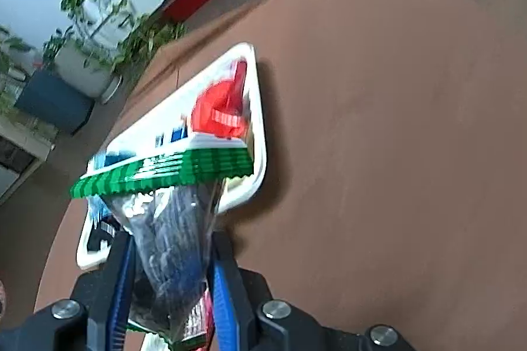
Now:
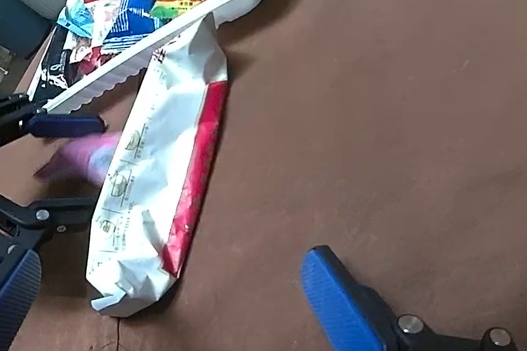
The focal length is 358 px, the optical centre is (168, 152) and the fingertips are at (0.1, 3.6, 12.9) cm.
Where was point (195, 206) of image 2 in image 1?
[204, 350]
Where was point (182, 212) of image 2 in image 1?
out of view
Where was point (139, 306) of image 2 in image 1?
out of view
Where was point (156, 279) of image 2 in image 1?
out of view
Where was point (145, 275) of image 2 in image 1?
out of view
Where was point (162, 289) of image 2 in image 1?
out of view
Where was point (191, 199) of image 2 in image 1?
[202, 346]
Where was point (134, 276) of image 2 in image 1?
out of view
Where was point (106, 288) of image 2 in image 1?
out of view
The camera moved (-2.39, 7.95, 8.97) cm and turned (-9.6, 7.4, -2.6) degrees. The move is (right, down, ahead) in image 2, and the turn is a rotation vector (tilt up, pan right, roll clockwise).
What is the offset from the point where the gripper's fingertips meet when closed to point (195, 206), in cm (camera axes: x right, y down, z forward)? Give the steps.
Same point in image 1: (204, 350)
Lens distortion: too large to triangulate
Estimated depth ≈ 16.8 cm
Right of the camera = (x − centre x) × depth ÷ focal length = (195 − 168) × 16.8 ÷ 358 = 1.3 cm
Down from the camera = (y − centre y) × depth ÷ focal length = (206 − 152) × 16.8 ÷ 358 = 2.5 cm
Offset = (right, down, depth) − fingertips = (1.3, 2.5, 16.8) − (0.1, 3.6, 12.9) = (1.2, -1.1, 3.9) cm
Between the fingers? no
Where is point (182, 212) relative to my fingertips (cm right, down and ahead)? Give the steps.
Same point in image 1: out of view, so can't triangulate
Estimated depth ≈ 16.7 cm
Right of the camera = (x − centre x) × depth ÷ focal length = (182 − 168) × 16.7 ÷ 358 = 0.7 cm
Down from the camera = (y − centre y) × depth ÷ focal length = (212 − 152) × 16.7 ÷ 358 = 2.8 cm
Offset = (right, down, depth) − fingertips = (0.7, 2.8, 16.7) − (0.1, 3.6, 12.9) = (0.6, -0.8, 3.8) cm
Between the fingers? no
